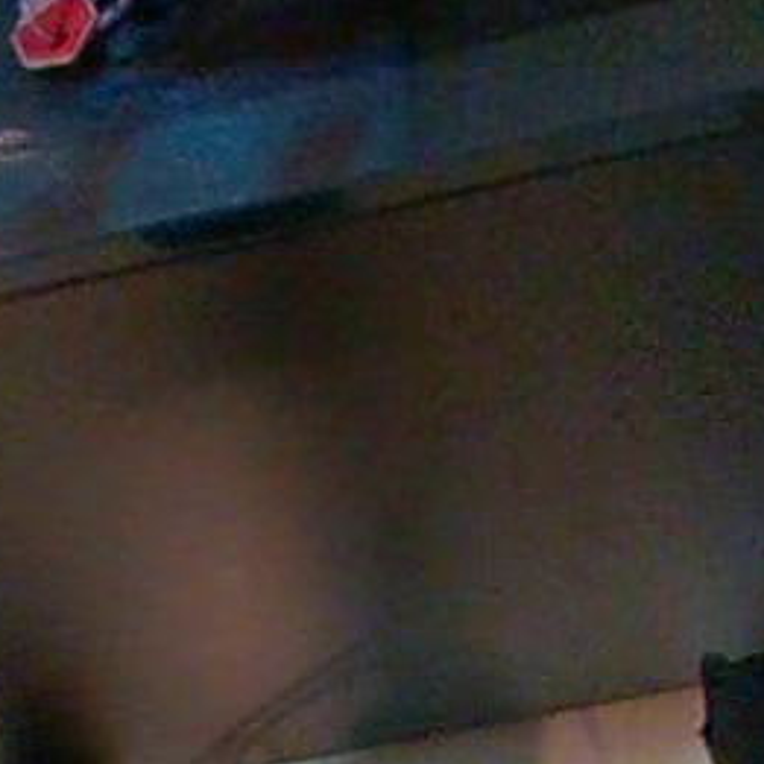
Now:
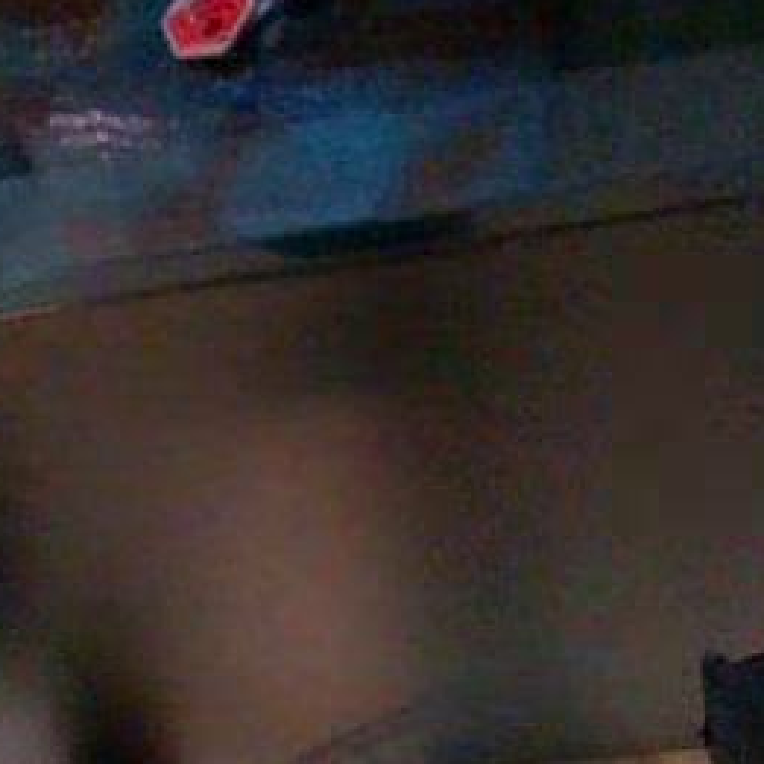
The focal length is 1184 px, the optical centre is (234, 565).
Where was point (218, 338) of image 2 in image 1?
[126, 327]
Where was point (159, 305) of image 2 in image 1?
[67, 299]
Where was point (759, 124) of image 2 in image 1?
[620, 91]
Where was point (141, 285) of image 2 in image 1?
[49, 280]
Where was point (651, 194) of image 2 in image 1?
[527, 163]
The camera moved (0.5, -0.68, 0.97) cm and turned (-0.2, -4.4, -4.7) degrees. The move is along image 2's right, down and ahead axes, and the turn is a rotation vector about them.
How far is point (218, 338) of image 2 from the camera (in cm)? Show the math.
Match in image 1: (126, 327)
Lens distortion: small
Corrected for the turn = (126, 327) rotated by (0.2, 4.4, 4.7) degrees = (237, 319)
Parallax in x = 237 − 218 = 19 px
Pixels from centre = 237 − 234 = 3 px
Depth = (focal length × move right − pixels from centre × move ahead) / parallax = (1184 × 0.5 − 3 × 0.97) / 19 = (592 − 2.91) / 19 = 589.09 / 19 = 31.0 cm
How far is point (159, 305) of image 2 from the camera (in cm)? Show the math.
Match in image 1: (67, 299)
Lens distortion: small
Corrected for the turn = (67, 299) rotated by (0.2, 4.4, 4.7) degrees = (181, 288)
Parallax in x = 181 − 159 = 22 px
Pixels from centre = 181 − 234 = -53 px
Depth = (focal length × move right − pixels from centre × move ahead) / parallax = (1184 × 0.5 − (-53) × 0.97) / 22 = (592 − (-51.41)) / 22 = 643.41 / 22 = 29.2 cm
